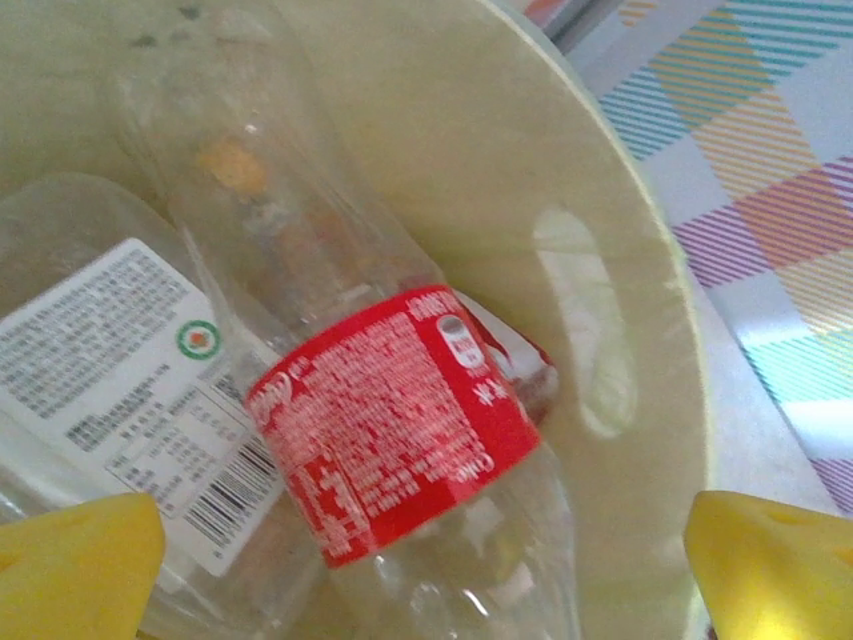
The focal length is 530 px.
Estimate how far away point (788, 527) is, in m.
0.074
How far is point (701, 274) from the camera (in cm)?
63.2
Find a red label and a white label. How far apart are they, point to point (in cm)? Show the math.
Red label: pixel (387, 427), depth ~ 11.1 cm
White label: pixel (108, 359), depth ~ 14.0 cm
Gap across the image ~ 7.8 cm
Depth gap = 14.0 - 11.1 = 2.9 cm
Total distance = sqrt(gap across the image**2 + depth gap**2) = sqrt(7.8**2 + 2.9**2) = 8.3 cm
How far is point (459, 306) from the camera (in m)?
0.134
